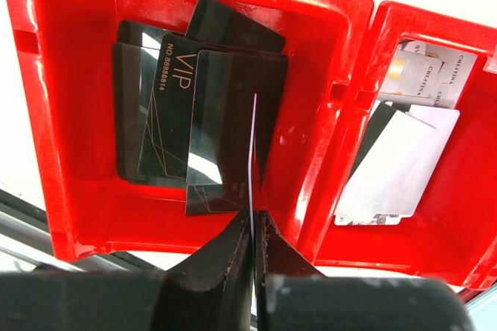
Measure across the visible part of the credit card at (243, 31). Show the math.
Physical size ≈ 5.3 cm
Edge pixels: (192, 15), (284, 45)
Size in pixels = √((284 − 192)² + (45 − 15)²) = 97 px
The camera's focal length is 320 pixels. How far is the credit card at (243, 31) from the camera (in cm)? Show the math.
Distance from the camera = focal length × physical size / size in pixels = 320 × 5.3 / 97 = 17.5 cm
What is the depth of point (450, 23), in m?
0.114
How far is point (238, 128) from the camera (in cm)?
19.7
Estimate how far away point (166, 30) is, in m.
0.167
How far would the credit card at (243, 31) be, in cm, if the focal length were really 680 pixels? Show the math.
Distance from the camera = focal length × physical size / size in pixels = 680 × 5.3 / 97 = 37.2 cm
